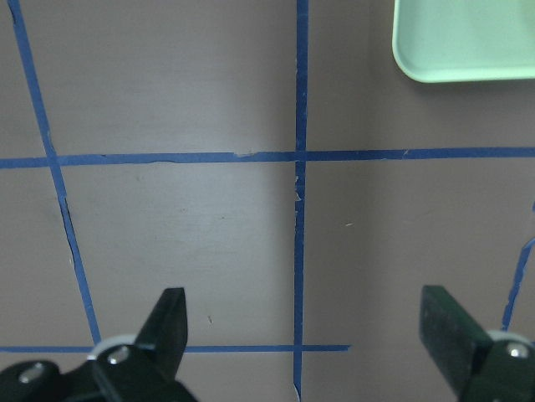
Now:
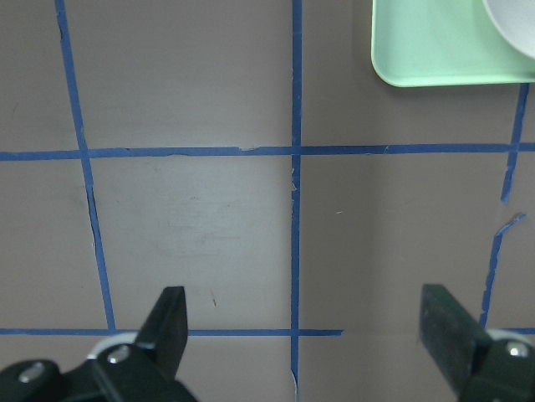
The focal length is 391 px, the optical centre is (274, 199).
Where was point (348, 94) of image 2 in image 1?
[363, 90]
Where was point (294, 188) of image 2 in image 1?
[298, 199]
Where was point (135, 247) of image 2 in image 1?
[118, 263]
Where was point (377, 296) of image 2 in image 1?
[388, 311]
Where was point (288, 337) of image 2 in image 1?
[291, 352]
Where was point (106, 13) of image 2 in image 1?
out of view
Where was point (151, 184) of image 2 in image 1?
[133, 195]
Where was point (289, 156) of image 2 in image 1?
[293, 162]
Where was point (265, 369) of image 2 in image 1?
[266, 384]
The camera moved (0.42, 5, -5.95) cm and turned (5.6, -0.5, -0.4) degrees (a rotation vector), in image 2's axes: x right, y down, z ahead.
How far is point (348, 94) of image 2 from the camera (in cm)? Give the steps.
In image 1: (363, 90)
Lens distortion: small
Without the rotation = (363, 90) rotated by (-5.6, 0.5, 0.4) degrees = (365, 131)
Shift in y = 131 − 94 = 37 px
Pixels from centre = 131 − 199 = -68 px
Depth = (focal length × move down − pixels from centre × move ahead) ÷ shift = (391 × 5 − (-68) × (-5.95)) ÷ 37 = (1955 − 404.6) ÷ 37 = 1550.4 ÷ 37 = 41.9 cm
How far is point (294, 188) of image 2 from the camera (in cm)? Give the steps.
In image 1: (298, 199)
Lens distortion: small
Without the rotation = (298, 199) rotated by (-5.6, 0.5, 0.4) degrees = (301, 238)
Shift in y = 238 − 188 = 50 px
Pixels from centre = 238 − 199 = 39 px
Depth = (focal length × move down − pixels from centre × move ahead) ÷ shift = (391 × 5 − 39 × (-5.95)) ÷ 50 = (1955 − (-232.05)) ÷ 50 = 2187.05 ÷ 50 = 43.7 cm
